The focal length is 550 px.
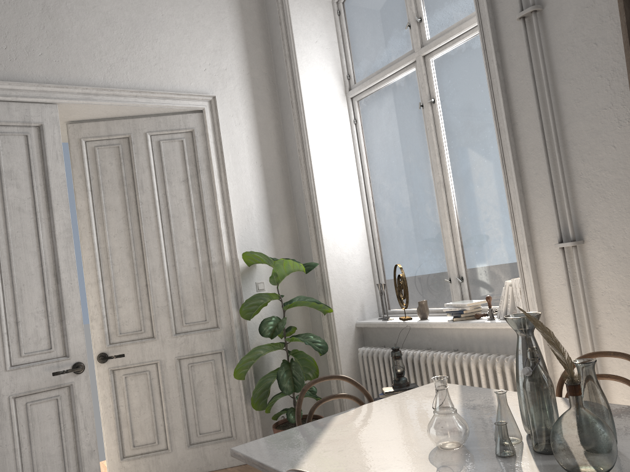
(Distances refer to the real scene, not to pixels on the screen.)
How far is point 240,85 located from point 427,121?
164cm

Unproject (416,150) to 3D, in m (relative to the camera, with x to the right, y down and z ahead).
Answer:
(0.77, -0.69, 4.16)

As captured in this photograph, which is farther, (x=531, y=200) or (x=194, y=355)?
(x=194, y=355)

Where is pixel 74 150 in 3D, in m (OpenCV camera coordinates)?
(-1.85, -0.70, 4.20)

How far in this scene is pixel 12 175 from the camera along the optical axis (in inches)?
142

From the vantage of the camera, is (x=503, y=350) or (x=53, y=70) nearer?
(x=503, y=350)

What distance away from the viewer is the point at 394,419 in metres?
2.14

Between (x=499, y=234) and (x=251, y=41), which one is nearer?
(x=499, y=234)

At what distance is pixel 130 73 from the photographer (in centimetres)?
410

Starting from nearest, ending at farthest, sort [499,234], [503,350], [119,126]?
[503,350], [499,234], [119,126]

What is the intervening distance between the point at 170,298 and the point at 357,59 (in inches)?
99.2

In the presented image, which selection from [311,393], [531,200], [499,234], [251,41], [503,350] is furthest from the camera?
[251,41]

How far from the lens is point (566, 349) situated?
2711mm

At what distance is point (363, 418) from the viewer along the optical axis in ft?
7.25

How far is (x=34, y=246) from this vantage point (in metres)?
3.64

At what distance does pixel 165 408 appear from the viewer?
13.6ft

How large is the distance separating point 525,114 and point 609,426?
1.82m

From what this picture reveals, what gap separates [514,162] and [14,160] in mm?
3148

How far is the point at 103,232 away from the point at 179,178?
710 mm

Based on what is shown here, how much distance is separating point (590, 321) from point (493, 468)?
1.37 meters

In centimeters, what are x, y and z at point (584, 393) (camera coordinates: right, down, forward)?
(76, 43, 154)

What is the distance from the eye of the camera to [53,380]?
11.7 ft

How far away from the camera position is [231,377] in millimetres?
4261
